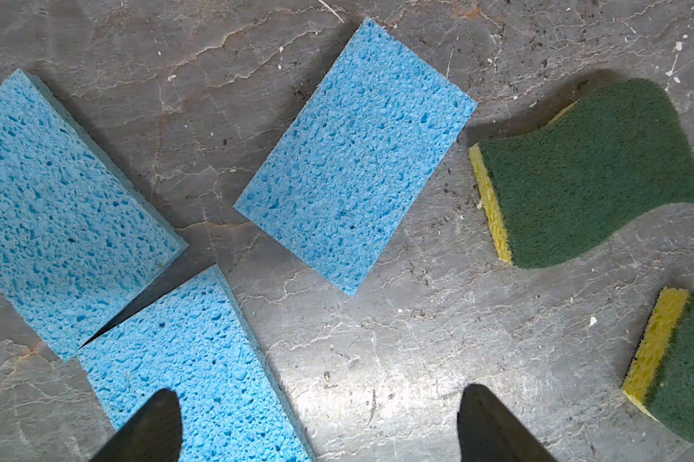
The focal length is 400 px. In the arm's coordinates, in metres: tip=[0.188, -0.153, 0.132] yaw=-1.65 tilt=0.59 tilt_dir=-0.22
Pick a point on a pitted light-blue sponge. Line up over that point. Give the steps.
Pitted light-blue sponge: pixel (13, 180)
Where the gripper would land: (300, 318)
Gap right in the picture ≈ -0.143 m
Gap up in the picture ≈ 0.068 m
Picture right, in the arm's axes = (cos(yaw), sin(yaw)) = (cos(-1.65), sin(-1.65)) = (-0.079, -0.997)
Picture up, in the arm's axes = (-sin(yaw), cos(yaw)) = (0.997, -0.079)
Move = gap right × picture right + gap up × picture up = -0.143 × (-0.079, -0.997) + 0.068 × (0.997, -0.079) = (0.079, 0.137) m
Target = tip + move = (0.188, -0.153) + (0.079, 0.137) = (0.267, -0.016) m
Distance to move = √(0.079² + 0.137²) = 0.158 m
Lined up before the move (within 0.02 m)? 0.158 ≥ 0.02, so no
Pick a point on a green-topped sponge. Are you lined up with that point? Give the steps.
Green-topped sponge: pixel (567, 180)
Where the gripper would land: (300, 318)
Gap right in the picture ≈ 0.140 m
Gap up in the picture ≈ 0.068 m
Picture right, in the arm's axes = (cos(yaw), sin(yaw)) = (cos(-1.65), sin(-1.65)) = (-0.079, -0.997)
Picture up, in the arm's axes = (-sin(yaw), cos(yaw)) = (0.997, -0.079)
Move = gap right × picture right + gap up × picture up = 0.140 × (-0.079, -0.997) + 0.068 × (0.997, -0.079) = (0.057, -0.145) m
Target = tip + move = (0.188, -0.153) + (0.057, -0.145) = (0.245, -0.298) m
Distance to move = √(0.057² + (-0.145)²) = 0.156 m
Lined up (within 0.02 m)? 0.156 ≥ 0.02, so no
